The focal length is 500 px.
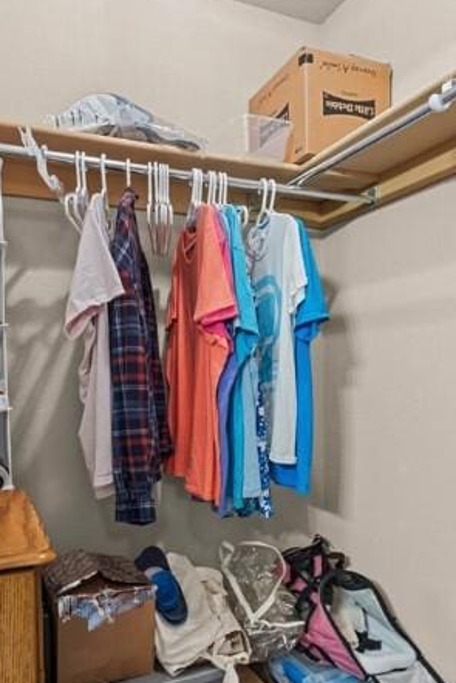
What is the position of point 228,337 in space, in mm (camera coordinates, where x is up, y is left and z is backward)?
(8, 6, -1409)

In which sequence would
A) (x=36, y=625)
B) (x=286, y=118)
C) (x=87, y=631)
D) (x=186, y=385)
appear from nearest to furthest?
(x=36, y=625) → (x=87, y=631) → (x=186, y=385) → (x=286, y=118)

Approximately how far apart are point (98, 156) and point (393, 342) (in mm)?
1086

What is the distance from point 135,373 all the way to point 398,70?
4.48 feet

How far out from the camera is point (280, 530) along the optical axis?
6.64 ft

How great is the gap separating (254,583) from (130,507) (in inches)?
25.6

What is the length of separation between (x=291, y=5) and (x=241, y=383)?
1573 mm

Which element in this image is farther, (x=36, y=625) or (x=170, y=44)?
(x=170, y=44)

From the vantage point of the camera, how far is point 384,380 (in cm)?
172

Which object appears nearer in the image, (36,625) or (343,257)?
(36,625)

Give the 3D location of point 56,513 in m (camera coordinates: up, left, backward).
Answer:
(-0.58, 0.58, -1.62)

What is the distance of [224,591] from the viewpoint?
1639mm

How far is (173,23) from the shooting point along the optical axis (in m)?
1.90

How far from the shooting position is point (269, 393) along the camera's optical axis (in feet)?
4.96

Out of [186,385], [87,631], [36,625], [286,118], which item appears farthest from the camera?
[286,118]

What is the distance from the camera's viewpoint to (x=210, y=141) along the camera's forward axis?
1958mm

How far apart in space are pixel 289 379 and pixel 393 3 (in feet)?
4.39

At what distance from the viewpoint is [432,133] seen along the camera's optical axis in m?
1.45

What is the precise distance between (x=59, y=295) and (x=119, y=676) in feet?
3.73

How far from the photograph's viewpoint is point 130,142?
1462 millimetres

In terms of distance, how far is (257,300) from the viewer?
1584 mm

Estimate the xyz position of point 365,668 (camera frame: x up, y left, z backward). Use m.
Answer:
(-0.97, -0.40, -1.49)
